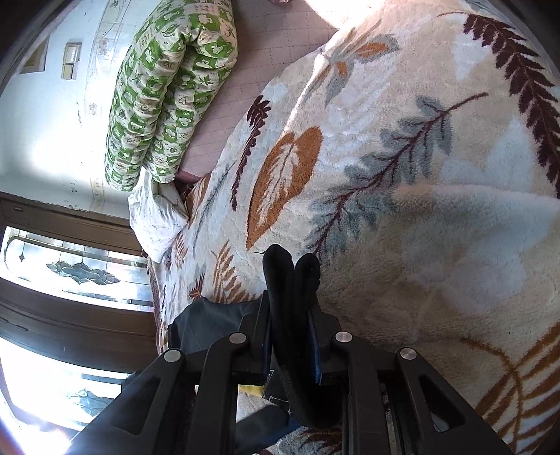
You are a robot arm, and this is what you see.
Tell me how far into the scene pixel (371, 132) sits, measured from the camera. Use cm. Answer: 14.9
Which lies at a shorter distance from the camera: pixel (297, 183) or pixel (205, 269)? Answer: pixel (297, 183)
From pixel (297, 183), how far is pixel (194, 253), in cm? Answer: 35.6
Which one is more in the foreground, pixel (194, 253) or pixel (408, 271)? Answer: pixel (408, 271)
What's the depth of pixel (448, 189) in this frame, in cm? Answer: 9.7
Give me the range from the camera to pixel (196, 298). Use cm. Answer: 42.2
I'd like to know the distance between pixel (196, 298) and pixel (408, 271). Use cm. Answer: 42.1
